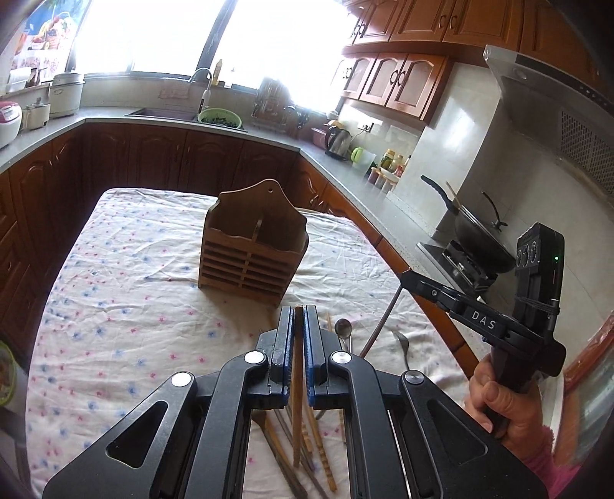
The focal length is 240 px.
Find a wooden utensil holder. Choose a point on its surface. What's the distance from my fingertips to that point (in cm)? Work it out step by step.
Where the fingertips would meet: at (294, 313), depth ~ 13.1 cm
Wooden utensil holder: at (254, 234), depth ~ 31.4 cm
Ahead = object depth - fingertip depth = 31.4 - 13.1 = 18.3 cm
Right of the fingertips ~ -5.4 cm
Down from the fingertips ~ -5.8 cm
Straight-line distance = sqrt(ahead**2 + right**2 + down**2) = sqrt(18.3**2 + (-5.4)**2 + (-5.8)**2) = 19.9 cm
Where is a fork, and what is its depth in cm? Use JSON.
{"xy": [401, 338], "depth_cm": 41.8}
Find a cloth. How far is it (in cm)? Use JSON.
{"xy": [129, 318], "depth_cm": 26.6}
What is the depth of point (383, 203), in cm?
103.9
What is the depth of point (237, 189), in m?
1.470
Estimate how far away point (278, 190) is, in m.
0.349
